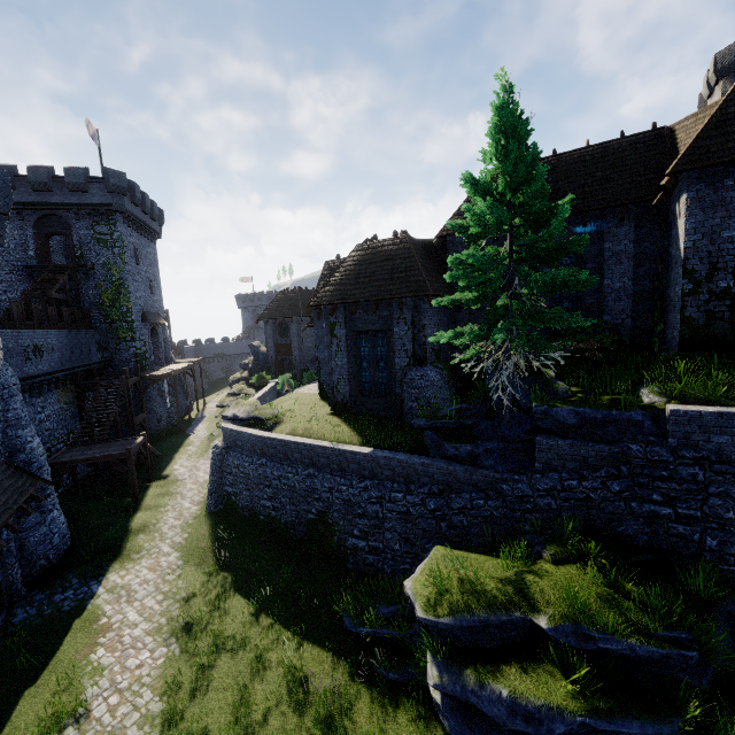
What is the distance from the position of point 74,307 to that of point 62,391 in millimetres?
10512

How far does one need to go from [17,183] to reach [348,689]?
134ft

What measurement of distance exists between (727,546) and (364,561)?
10239mm

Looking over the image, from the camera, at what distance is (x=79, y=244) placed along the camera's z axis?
30.9 metres

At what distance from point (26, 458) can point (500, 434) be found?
1932cm

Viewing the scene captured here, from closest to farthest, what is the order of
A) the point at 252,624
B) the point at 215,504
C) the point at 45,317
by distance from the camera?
1. the point at 252,624
2. the point at 215,504
3. the point at 45,317

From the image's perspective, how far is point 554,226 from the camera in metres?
9.65

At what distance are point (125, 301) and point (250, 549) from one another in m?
26.8

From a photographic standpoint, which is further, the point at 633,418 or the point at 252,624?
the point at 252,624

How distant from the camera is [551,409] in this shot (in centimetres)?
1073

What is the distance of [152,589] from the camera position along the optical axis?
14.3 meters

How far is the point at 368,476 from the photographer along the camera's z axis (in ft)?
46.2

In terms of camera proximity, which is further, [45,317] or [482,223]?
[45,317]

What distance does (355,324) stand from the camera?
1895cm

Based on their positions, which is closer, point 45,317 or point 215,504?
point 215,504

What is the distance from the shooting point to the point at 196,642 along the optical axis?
1173 centimetres

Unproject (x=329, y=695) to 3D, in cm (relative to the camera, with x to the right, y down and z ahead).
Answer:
(-103, 876, 982)

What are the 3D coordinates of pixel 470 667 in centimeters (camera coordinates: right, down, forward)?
(210, 614, 752)

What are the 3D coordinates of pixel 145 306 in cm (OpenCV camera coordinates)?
(-2167, -599, 3584)

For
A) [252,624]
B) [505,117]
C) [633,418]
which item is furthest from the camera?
[252,624]

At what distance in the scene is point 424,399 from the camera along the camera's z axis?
663 inches

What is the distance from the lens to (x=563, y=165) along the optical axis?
16734 mm

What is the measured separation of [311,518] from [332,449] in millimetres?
2924
